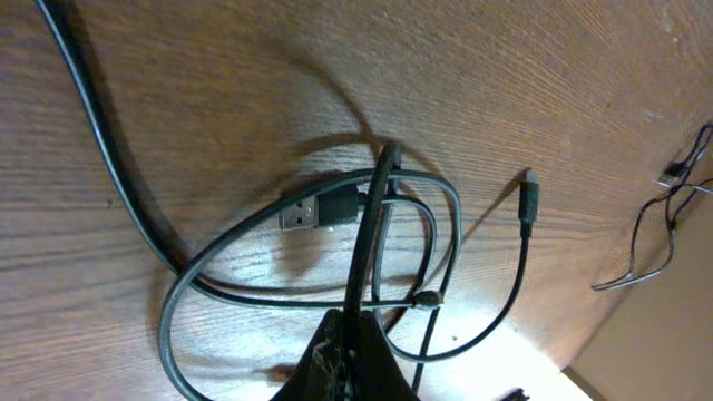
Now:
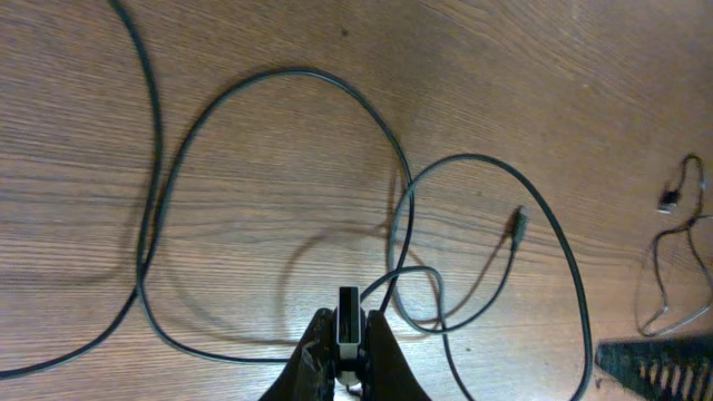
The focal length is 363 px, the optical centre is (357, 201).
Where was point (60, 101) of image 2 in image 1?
out of view
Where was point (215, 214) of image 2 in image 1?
[143, 260]
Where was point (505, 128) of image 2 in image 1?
[576, 98]
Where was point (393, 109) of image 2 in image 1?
[458, 69]
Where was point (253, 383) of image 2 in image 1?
out of view
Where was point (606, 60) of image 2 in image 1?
[711, 3]
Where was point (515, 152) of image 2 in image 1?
[574, 128]
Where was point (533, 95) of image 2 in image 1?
[621, 51]
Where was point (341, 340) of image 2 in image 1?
on the gripper
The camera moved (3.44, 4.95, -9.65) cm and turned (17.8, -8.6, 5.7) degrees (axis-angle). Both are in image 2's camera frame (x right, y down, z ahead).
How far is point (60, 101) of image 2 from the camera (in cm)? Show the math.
In image 1: out of view, so can't triangulate
Depth ≈ 16.0 cm
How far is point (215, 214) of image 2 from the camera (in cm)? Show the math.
In image 1: (143, 260)
Lens distortion: small
Corrected for the turn = (143, 260) rotated by (-17.8, 8.6, -5.7) degrees = (205, 397)
Disparity in y = 397 - 214 = 183 px
Pixels from centre = 397 - 201 = 196 px
Depth = (focal length · move down - pixels from centre · move ahead) / disparity = (363 · 4.95 - 196 · (-9.65)) / 183 = (1796.85 - (-1891.4)) / 183 = 3688.25 / 183 = 20.2 cm
